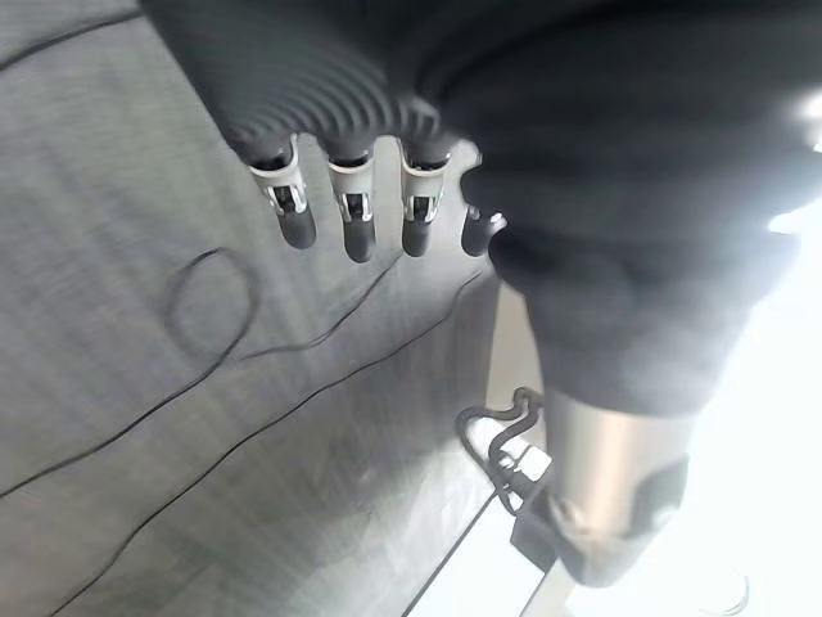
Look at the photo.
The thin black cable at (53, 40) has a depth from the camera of 446 mm.
